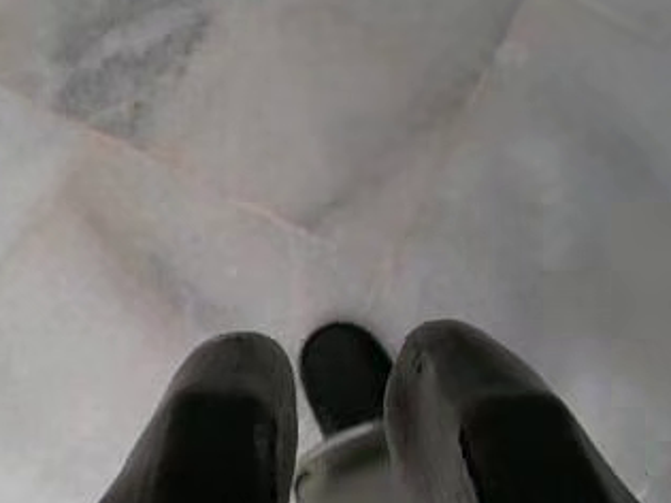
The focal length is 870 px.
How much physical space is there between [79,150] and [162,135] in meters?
0.066

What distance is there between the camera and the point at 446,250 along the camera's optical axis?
2.170 feet

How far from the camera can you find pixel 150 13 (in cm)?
66.5

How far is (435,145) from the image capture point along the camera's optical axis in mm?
662

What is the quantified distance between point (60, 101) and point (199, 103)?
0.109m

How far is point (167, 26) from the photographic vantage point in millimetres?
665

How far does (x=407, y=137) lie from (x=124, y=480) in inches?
23.78

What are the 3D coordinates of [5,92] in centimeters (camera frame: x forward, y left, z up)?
(66.5, 25.8, 12.4)

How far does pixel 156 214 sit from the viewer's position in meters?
0.663

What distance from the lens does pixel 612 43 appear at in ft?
2.169

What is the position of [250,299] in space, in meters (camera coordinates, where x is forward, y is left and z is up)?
(0.662, 0.066, -0.037)

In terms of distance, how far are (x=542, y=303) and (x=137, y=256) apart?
0.311m

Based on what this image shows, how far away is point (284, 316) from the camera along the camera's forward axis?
66.2 cm

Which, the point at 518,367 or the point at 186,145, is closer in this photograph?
the point at 518,367

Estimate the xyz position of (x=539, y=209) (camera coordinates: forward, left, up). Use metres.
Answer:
(0.661, -0.152, 0.030)

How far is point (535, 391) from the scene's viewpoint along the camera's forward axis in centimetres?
8.2

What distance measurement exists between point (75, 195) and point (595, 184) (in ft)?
1.296

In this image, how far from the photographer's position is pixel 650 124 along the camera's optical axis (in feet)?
2.171

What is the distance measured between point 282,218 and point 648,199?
0.274 metres

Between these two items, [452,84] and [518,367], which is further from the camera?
[452,84]
